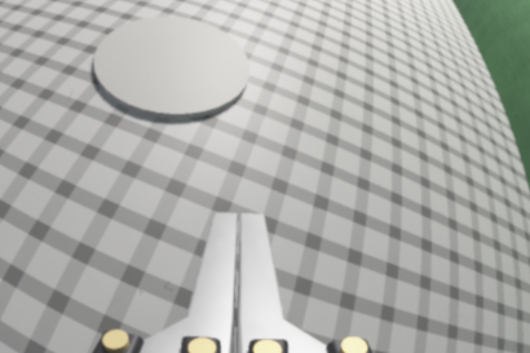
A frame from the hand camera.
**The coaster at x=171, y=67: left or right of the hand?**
Left.

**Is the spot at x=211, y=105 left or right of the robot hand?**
Left.

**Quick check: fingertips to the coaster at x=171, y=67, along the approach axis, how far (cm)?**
12.1 cm.

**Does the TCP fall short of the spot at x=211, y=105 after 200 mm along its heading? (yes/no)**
No.

